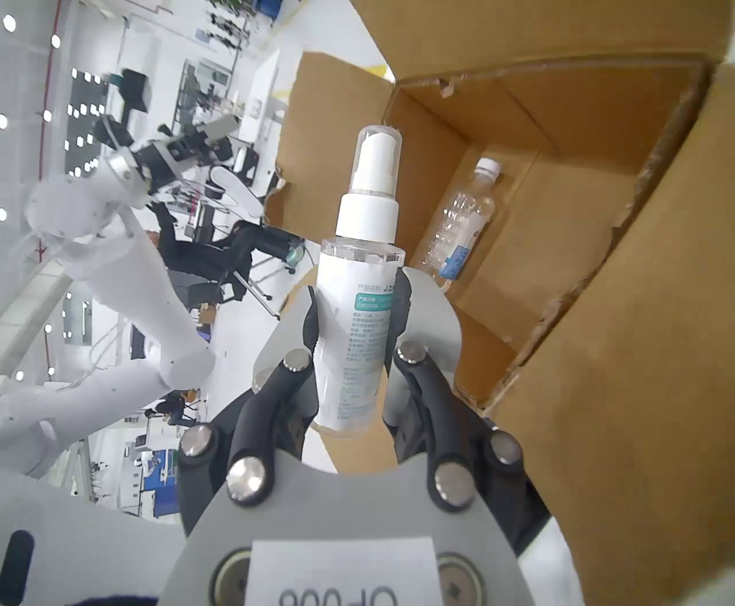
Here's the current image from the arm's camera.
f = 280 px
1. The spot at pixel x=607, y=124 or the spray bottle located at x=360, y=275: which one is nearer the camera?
spray bottle located at x=360, y=275
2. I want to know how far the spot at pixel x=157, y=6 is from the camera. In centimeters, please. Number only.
480.4
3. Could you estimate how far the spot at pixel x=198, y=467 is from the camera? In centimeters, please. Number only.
6.3
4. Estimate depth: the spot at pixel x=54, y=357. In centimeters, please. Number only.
526.1
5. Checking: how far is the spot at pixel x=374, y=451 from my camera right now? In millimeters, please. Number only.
219
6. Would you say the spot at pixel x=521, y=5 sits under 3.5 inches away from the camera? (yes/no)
No.
